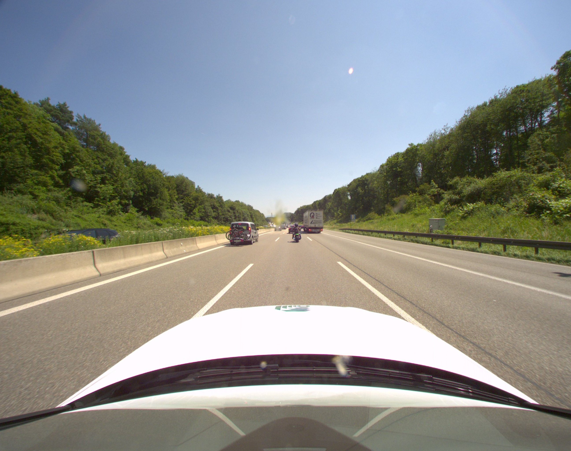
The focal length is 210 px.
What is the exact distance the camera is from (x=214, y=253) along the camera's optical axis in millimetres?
11797

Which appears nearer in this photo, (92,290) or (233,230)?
(92,290)

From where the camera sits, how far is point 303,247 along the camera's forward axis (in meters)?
14.1

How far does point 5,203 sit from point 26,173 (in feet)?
22.5

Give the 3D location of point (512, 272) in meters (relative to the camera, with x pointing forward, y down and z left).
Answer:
(6.39, 1.41, -6.68)

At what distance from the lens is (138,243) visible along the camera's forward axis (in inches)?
400

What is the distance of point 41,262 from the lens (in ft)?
17.2

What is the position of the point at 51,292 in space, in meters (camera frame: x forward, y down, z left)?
(5.11, 1.60, 5.69)

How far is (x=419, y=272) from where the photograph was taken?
254 inches

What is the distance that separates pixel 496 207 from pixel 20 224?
145 feet

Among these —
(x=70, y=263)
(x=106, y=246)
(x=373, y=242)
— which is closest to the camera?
(x=70, y=263)

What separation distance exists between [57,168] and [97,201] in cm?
1068

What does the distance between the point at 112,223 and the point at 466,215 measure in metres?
49.3

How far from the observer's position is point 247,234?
52.9 ft

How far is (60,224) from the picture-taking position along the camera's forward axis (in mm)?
27570

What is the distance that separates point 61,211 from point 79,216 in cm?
357

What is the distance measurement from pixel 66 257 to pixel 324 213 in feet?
107

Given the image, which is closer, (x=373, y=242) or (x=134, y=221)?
(x=373, y=242)

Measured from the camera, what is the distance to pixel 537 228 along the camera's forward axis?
11604mm

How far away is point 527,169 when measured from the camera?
56.5ft

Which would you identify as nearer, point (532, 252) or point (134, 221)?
point (532, 252)

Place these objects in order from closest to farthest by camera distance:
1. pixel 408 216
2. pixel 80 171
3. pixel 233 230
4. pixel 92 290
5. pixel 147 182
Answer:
pixel 92 290
pixel 233 230
pixel 408 216
pixel 80 171
pixel 147 182

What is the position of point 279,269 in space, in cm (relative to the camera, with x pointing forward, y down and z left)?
(727, 151, 33)
